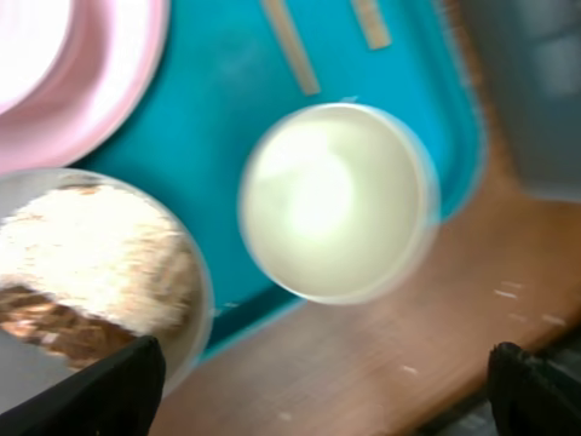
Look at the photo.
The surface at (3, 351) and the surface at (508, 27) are 307 mm apart.
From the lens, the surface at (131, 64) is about 195 mm away.
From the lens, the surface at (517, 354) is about 80 mm away.
